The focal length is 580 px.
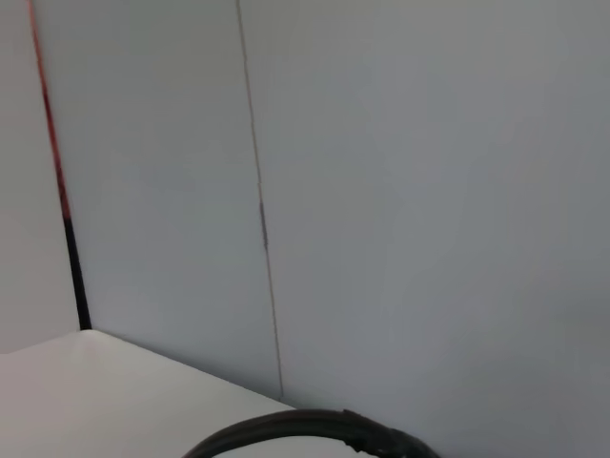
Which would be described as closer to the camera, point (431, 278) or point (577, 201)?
point (577, 201)

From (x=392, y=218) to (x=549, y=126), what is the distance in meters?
0.14

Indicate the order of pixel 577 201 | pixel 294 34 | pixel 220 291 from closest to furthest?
pixel 577 201 < pixel 294 34 < pixel 220 291

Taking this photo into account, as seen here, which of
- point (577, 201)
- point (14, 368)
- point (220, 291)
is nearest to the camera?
point (577, 201)

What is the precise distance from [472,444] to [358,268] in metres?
0.17

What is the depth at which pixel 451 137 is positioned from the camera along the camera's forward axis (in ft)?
1.38

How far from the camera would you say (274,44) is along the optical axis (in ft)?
1.69

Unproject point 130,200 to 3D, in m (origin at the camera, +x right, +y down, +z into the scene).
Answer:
(-0.229, -0.037, 0.732)

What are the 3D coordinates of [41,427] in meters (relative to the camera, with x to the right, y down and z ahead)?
(-0.267, 0.196, 0.576)

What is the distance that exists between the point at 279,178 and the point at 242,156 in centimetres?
5.4

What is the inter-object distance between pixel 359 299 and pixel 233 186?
0.18 meters

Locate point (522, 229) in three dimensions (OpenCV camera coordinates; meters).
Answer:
(0.145, 0.000, 0.398)

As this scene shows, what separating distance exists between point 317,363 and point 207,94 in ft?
0.95

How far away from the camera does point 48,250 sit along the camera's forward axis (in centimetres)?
82.7

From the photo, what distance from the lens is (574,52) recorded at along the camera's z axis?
1.162 feet

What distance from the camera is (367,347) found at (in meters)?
0.52

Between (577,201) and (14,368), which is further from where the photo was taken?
(14,368)

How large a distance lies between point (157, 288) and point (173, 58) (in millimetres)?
285

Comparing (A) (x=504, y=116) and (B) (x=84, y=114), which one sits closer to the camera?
(A) (x=504, y=116)

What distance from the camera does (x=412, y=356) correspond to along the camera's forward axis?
19.05 inches

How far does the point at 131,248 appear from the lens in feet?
2.48

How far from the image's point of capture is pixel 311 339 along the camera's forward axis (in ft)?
1.84

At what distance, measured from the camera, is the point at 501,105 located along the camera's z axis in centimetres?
39.0
